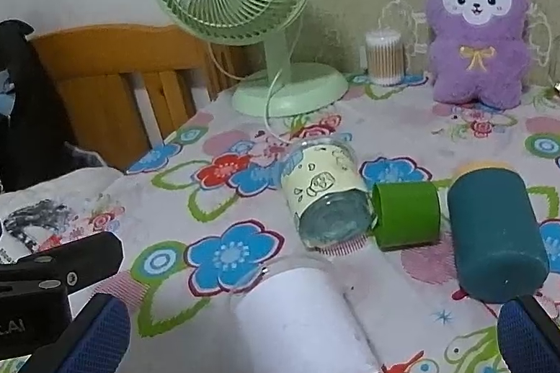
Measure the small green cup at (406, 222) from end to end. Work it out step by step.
Physical size ≈ 5.0 cm
Edges: (405, 182), (408, 246)
Size in the image = √((408 - 405)² + (246 - 182)²) = 64 px
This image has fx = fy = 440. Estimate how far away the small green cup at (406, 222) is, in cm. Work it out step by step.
Depth = focal length · physical size / size in the image = 440 · 5.0 / 64 = 34.4 cm
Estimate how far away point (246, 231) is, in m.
0.40
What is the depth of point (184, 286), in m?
0.35
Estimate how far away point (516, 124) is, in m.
0.51
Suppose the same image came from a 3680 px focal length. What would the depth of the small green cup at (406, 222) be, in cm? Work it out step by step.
Depth = focal length · physical size / size in the image = 3680 · 5.0 / 64 = 287.5 cm
